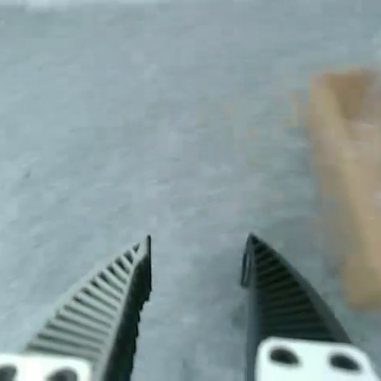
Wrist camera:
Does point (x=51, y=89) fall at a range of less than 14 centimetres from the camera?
nope
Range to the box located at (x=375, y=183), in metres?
~0.234 metres
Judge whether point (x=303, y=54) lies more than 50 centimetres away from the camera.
nope
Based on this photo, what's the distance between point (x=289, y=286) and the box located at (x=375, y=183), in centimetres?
~16.5 centimetres
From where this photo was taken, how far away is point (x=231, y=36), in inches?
~12.8 inches
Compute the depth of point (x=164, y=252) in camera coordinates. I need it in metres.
~0.223 metres
